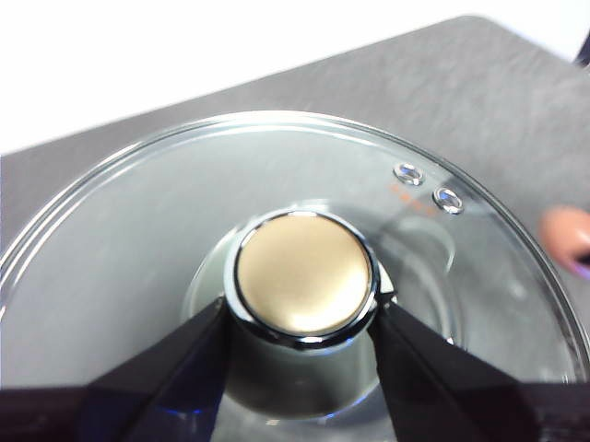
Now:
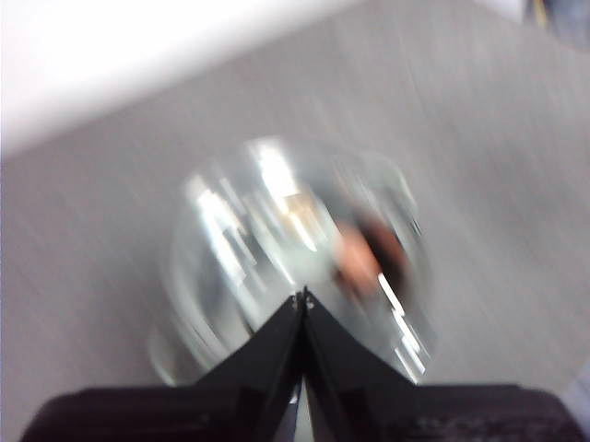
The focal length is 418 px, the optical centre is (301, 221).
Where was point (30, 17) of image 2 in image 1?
[76, 15]
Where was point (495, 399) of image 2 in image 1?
on the gripper
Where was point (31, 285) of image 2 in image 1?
hidden
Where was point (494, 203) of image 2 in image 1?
hidden
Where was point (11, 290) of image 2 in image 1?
hidden
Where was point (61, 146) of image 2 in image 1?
[93, 147]
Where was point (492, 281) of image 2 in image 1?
hidden
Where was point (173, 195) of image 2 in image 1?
hidden
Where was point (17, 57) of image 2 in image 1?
[58, 54]
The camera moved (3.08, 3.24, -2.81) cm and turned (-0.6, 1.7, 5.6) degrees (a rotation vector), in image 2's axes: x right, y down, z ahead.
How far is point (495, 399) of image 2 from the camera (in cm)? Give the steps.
In image 1: it moves with the camera, so can't triangulate
Depth by eye ≈ 5.4 cm
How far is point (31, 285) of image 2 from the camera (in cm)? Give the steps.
In image 1: hidden, so can't triangulate
Depth by eye ≈ 54.4 cm
